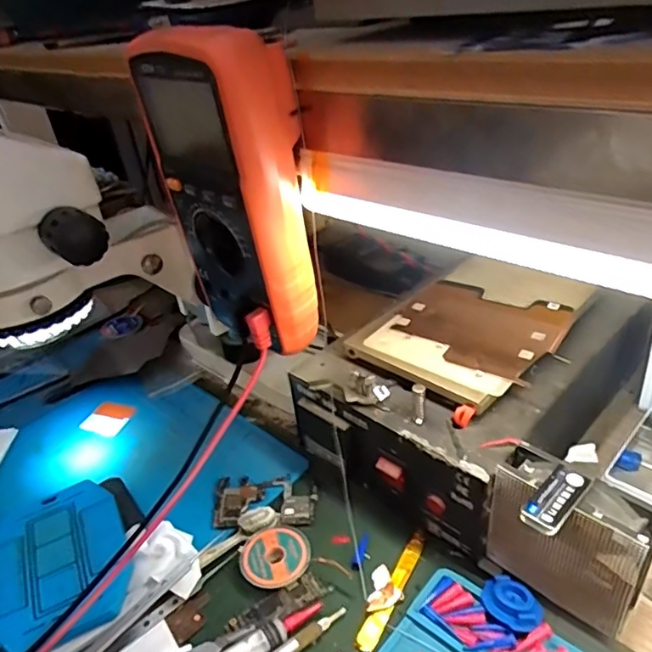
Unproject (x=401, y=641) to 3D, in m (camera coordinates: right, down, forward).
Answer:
(0.043, 0.182, 0.324)

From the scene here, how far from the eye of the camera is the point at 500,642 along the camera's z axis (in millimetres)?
312

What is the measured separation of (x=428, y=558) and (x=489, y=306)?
0.185m

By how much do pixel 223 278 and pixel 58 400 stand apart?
0.314 meters

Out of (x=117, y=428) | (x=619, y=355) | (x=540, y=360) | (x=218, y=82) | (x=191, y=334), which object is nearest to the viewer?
(x=218, y=82)

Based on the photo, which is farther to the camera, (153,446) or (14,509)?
(153,446)

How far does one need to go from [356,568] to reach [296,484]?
0.290 feet

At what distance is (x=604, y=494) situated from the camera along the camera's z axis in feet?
0.962

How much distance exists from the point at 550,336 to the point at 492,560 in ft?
0.492

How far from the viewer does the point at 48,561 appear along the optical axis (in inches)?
14.82

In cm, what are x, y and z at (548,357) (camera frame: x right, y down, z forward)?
(15.2, 2.2, 38.6)

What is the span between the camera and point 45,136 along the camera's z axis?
3.880 feet

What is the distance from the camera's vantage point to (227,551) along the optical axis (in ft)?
1.268

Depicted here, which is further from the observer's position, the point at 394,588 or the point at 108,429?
the point at 108,429

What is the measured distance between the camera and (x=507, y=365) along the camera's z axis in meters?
0.362

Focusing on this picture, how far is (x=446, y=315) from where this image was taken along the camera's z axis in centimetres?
41.8

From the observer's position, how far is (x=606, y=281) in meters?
0.405

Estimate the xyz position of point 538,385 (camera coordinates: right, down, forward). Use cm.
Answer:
(13.9, 3.9, 36.7)

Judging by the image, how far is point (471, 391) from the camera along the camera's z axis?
13.77 inches

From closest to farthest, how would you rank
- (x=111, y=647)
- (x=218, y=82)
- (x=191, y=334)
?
(x=218, y=82) < (x=111, y=647) < (x=191, y=334)

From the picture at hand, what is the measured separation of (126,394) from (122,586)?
227 millimetres

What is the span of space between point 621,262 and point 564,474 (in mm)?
182

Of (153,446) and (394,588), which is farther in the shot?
(153,446)
